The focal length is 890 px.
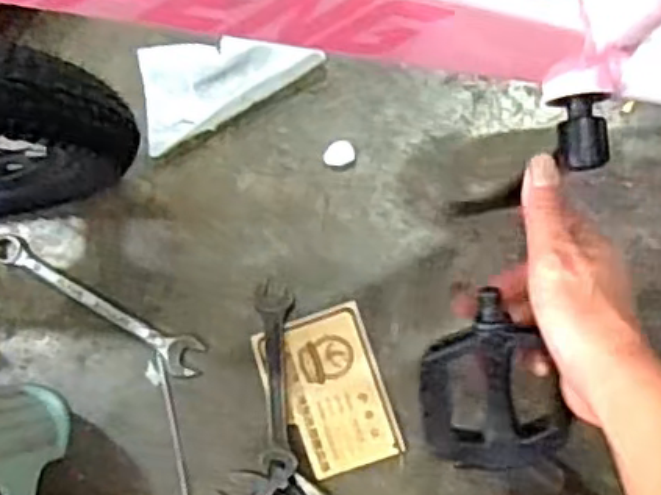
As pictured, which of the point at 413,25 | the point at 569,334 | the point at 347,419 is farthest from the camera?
the point at 347,419

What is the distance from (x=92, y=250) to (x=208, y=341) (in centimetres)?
13.4

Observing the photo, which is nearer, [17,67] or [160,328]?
[17,67]

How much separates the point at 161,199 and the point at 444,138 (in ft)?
0.815

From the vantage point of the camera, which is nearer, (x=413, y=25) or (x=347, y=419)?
(x=413, y=25)

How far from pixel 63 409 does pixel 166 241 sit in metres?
0.168

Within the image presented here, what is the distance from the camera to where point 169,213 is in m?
0.775

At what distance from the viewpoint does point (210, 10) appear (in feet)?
1.132

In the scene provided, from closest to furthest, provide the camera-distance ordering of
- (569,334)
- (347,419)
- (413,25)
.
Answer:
(413,25) → (569,334) → (347,419)

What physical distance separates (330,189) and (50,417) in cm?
30.3

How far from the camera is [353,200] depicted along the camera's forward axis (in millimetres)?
750

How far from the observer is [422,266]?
0.736 metres

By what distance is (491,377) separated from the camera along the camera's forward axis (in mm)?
508

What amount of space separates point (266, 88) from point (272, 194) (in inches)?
3.67

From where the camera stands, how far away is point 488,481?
691mm

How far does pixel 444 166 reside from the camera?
29.46 inches

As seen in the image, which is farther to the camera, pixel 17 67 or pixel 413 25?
pixel 17 67

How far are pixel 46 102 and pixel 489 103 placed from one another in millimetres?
394

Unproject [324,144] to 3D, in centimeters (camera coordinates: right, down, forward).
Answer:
(-0.5, -8.7, 76.1)

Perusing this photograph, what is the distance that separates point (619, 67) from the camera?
0.494 m

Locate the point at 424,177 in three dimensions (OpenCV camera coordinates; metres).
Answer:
(0.079, -0.059, 0.750)

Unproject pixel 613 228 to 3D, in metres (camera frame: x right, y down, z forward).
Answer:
(0.228, -0.015, 0.711)

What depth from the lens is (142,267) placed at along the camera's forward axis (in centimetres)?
77.1
